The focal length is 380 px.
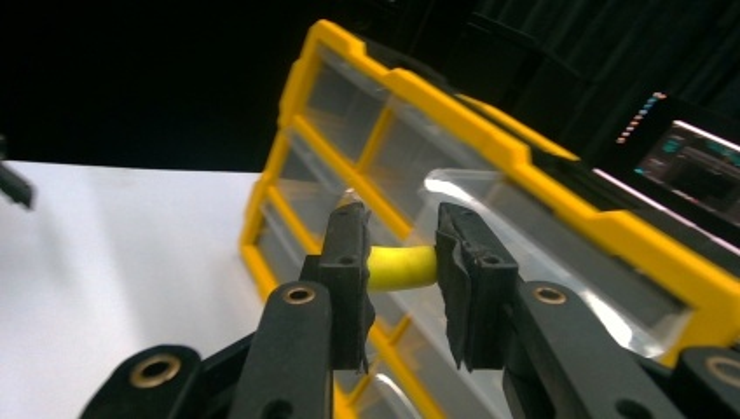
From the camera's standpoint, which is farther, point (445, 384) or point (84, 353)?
point (84, 353)

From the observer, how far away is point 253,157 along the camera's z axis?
1356 mm

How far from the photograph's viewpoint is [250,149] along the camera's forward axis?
1.324 metres

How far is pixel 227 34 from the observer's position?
105.2cm

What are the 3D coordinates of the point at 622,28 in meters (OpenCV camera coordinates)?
(1.158, -0.827, 1.724)

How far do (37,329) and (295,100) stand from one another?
317 millimetres

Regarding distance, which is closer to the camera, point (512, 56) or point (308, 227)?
point (308, 227)

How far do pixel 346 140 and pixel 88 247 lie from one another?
316mm

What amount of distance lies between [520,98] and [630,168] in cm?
48.5

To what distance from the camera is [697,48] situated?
5.098ft

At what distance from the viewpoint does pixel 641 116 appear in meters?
1.391

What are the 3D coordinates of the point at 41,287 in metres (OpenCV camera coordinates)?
(-0.314, 0.075, 0.360)

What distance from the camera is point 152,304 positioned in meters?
0.396

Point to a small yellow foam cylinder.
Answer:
[400,267]

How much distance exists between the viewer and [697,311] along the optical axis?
17.4 centimetres

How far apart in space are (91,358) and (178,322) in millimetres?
79

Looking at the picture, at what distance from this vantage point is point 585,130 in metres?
1.834

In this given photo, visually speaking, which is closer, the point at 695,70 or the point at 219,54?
the point at 219,54
